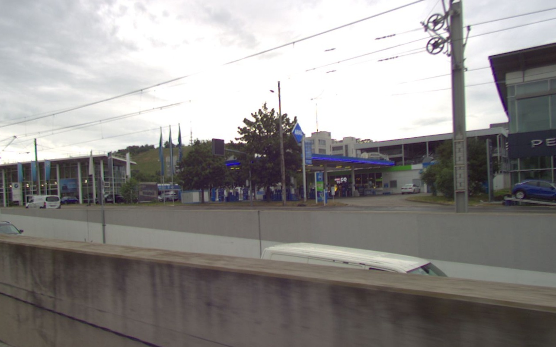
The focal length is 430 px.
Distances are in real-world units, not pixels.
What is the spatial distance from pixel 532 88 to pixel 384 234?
1299 inches

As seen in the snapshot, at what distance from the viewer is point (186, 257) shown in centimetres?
1568

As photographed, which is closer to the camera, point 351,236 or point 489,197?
point 351,236

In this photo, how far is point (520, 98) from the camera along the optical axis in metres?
37.9

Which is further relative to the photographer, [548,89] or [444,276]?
[548,89]

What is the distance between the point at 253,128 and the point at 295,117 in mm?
4887

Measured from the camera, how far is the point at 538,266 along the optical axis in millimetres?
9617

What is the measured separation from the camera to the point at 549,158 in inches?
1451

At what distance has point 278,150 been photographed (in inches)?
1721

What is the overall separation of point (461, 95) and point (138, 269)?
1296 centimetres

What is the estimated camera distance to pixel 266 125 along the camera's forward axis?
1793 inches

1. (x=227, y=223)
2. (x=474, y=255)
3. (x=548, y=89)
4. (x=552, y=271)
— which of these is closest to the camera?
(x=552, y=271)

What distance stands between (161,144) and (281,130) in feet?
64.9

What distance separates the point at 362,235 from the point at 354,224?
1.18 feet

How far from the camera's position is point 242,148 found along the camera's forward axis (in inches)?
1846

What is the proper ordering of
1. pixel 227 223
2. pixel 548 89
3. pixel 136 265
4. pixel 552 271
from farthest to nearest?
pixel 548 89 → pixel 136 265 → pixel 227 223 → pixel 552 271

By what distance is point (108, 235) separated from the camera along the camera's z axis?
18.5m

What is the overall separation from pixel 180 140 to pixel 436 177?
29653 millimetres

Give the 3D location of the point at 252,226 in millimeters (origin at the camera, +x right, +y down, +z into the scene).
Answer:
(-841, 1686, 13934)

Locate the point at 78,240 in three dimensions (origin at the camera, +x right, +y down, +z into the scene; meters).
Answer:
(-9.74, 3.17, 20.04)

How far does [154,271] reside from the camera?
1591 cm

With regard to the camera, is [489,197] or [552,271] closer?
[552,271]

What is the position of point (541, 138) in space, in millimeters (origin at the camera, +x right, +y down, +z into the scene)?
(20757, -2603, 37090)
